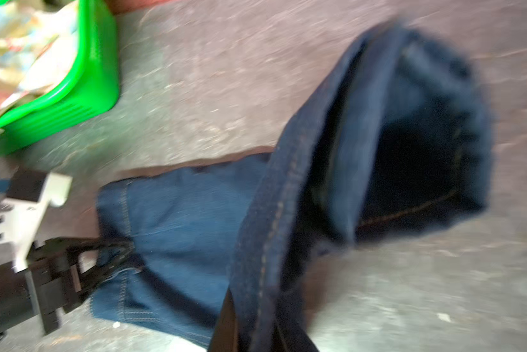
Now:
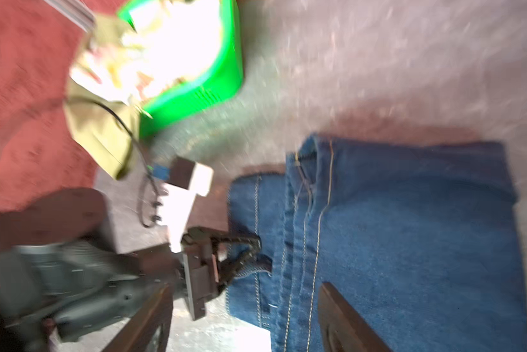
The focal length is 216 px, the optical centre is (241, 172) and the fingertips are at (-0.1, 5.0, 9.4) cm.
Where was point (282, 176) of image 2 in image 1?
[149, 178]
